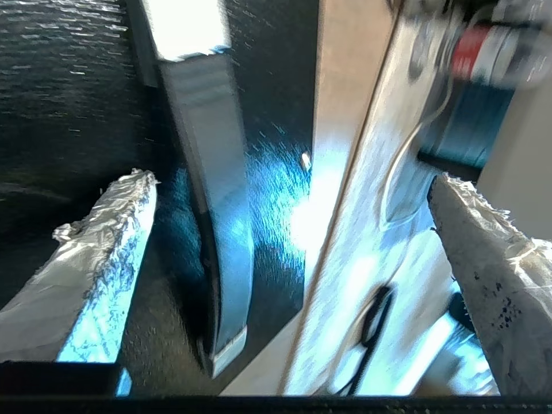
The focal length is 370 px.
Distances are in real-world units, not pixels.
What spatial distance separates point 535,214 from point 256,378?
1.711 feet

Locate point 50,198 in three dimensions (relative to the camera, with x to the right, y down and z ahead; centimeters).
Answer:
(-13.8, -0.5, 22.0)

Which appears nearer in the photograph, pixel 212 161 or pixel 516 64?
pixel 212 161

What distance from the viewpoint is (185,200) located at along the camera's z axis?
11.64 inches

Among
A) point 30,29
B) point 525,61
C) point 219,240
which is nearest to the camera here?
point 30,29

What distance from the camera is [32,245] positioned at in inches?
8.77

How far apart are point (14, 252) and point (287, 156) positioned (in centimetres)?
27.2

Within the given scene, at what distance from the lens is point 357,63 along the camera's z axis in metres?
0.48

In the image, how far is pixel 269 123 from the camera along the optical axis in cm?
36.0

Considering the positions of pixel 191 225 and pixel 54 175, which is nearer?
pixel 54 175

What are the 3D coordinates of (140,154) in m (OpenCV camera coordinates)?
(-0.097, -0.037, 0.258)

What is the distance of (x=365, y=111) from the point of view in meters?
0.54

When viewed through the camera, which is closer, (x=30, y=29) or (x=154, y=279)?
(x=30, y=29)

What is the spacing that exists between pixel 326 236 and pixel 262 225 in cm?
20.9

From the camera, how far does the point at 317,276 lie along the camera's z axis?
2.110 ft

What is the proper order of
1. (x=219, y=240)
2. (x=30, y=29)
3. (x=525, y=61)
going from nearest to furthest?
(x=30, y=29) < (x=219, y=240) < (x=525, y=61)

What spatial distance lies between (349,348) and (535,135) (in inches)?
24.96

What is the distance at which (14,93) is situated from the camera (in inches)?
7.99

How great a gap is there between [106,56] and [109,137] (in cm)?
5.1

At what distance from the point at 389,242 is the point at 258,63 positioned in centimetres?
61.9

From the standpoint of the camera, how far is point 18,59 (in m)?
0.20

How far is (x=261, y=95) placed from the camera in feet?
1.10

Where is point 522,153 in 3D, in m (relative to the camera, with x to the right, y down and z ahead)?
(0.385, -0.083, 0.597)
